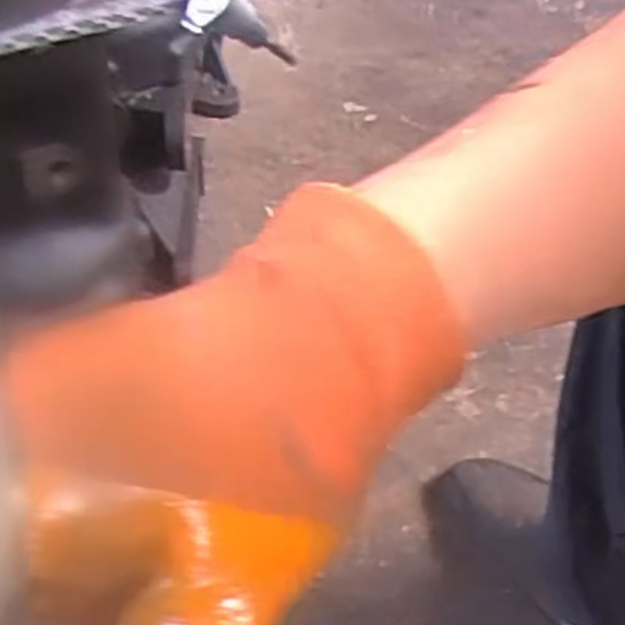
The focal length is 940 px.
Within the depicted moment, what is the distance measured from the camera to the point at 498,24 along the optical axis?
1.478m

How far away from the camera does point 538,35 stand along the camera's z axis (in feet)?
4.825

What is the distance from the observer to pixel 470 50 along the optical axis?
1.408 m

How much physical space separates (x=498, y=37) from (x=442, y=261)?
1.314 meters

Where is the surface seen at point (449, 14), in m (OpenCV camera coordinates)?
(0.207, -0.448, 1.440)

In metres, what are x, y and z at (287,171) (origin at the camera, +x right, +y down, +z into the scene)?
(-0.032, -0.174, 1.178)

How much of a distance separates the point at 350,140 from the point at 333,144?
0.023 m

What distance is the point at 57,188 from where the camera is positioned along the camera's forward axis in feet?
1.815

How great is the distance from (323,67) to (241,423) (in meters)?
1.189

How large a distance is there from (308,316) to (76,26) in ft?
0.928

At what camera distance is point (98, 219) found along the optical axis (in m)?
0.592

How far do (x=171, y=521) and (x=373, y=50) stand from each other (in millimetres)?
1232

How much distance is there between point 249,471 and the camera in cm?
19.3

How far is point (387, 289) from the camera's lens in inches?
8.52

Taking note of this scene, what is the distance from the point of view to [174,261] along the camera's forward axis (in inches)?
37.56

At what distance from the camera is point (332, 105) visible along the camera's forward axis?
127.7 centimetres

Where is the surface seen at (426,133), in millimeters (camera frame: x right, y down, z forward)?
(151, -235, 1252)
